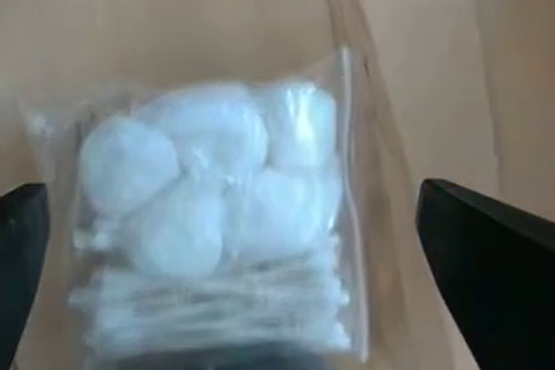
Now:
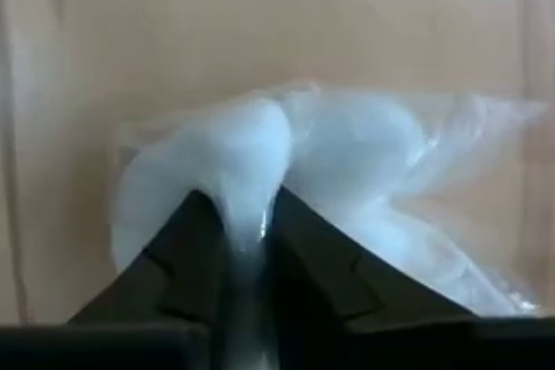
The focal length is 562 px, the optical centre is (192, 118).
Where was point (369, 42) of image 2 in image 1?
[212, 54]
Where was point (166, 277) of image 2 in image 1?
on the gripper
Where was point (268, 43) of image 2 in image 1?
[138, 66]
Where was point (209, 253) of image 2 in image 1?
on the gripper
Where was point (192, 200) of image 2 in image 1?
on the gripper
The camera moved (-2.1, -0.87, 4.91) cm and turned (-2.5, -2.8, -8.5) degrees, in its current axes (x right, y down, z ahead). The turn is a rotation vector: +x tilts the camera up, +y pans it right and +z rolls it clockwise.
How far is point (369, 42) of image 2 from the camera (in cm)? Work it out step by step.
In image 1: (212, 54)
Lens distortion: small
With the camera's turn undone = (212, 54) rotated by (2.5, 2.8, 8.5) degrees = (251, 35)
Disparity in x = 251 - 369 = -118 px
Pixels from centre = 251 - 192 = 59 px
Depth = (focal length × move right - pixels from centre × move ahead) / disparity = (562 × (-2.1) - 59 × 4.91) / (-118) = (-1180.2 - 289.69) / (-118) = -1469.89 / (-118) = 12.5 cm
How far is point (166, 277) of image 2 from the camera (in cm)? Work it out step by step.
In image 1: it moves with the camera, so can't triangulate
Estimated depth ≈ 6.7 cm
